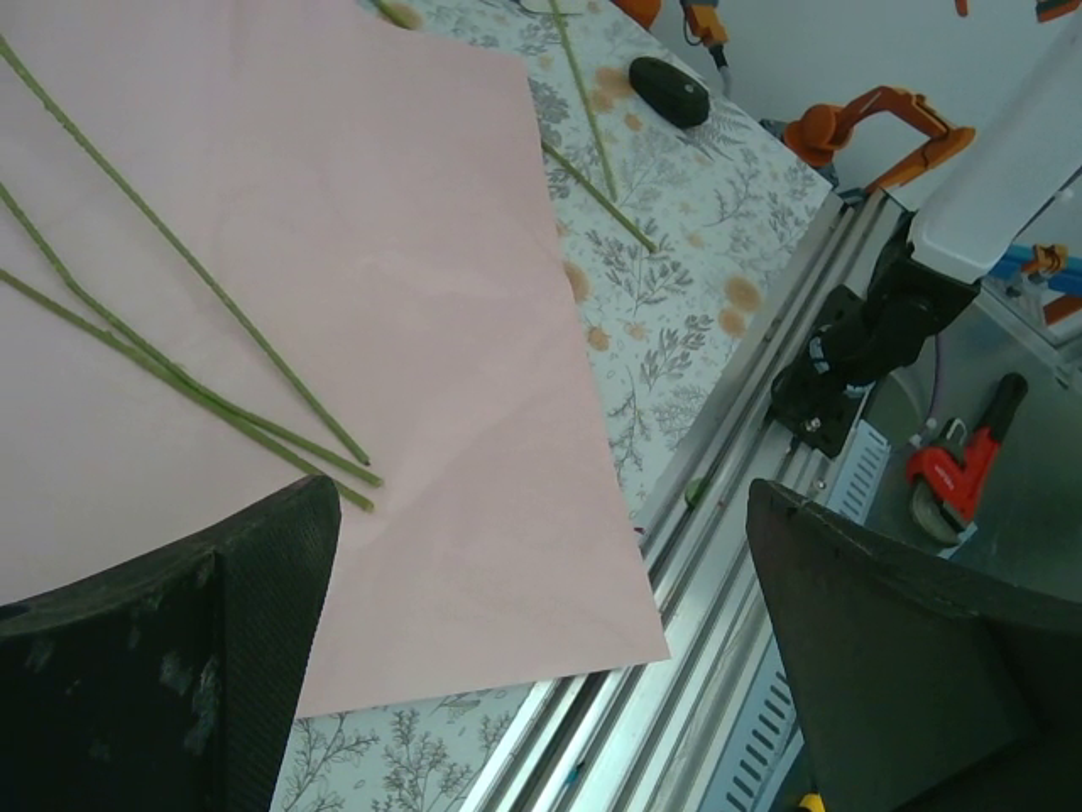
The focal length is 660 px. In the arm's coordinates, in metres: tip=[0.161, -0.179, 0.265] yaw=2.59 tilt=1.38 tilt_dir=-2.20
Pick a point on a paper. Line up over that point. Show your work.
Paper: pixel (344, 161)
Where the gripper would land: (382, 650)
Error right in the picture ≈ -0.071 m
Error up in the picture ≈ 0.348 m
Picture right, in the arm's axes = (cos(yaw), sin(yaw)) = (cos(2.59), sin(2.59)) = (-0.852, 0.524)
Picture up, in the arm's axes = (-sin(yaw), cos(yaw)) = (-0.524, -0.852)
Move = error right × picture right + error up × picture up = -0.071 × (-0.852, 0.524) + 0.348 × (-0.524, -0.852) = (-0.122, -0.334) m
Goal = tip + move = (0.161, -0.179) + (-0.122, -0.334) = (0.039, -0.513) m
Distance to move = √((-0.122)² + (-0.334)²) = 0.356 m
Already lined up (within 0.02 m)? 0.356 ≥ 0.02, so no
